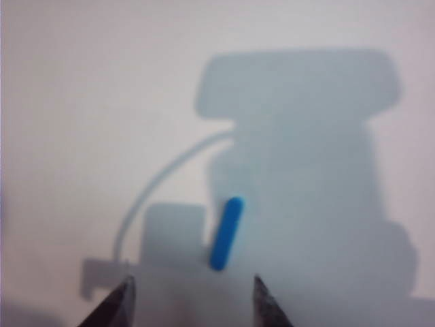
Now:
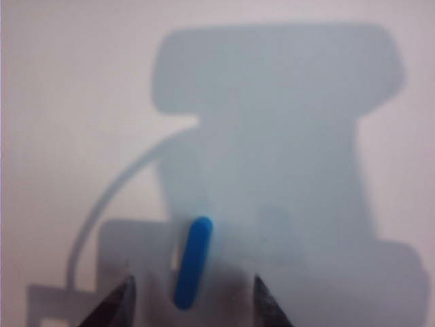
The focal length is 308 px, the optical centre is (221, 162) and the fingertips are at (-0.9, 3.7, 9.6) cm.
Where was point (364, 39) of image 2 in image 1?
[368, 61]
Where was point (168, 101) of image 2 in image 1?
[210, 110]
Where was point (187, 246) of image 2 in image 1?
[223, 219]
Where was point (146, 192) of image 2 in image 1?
[188, 179]
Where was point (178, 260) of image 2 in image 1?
[214, 232]
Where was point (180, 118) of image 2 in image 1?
[219, 122]
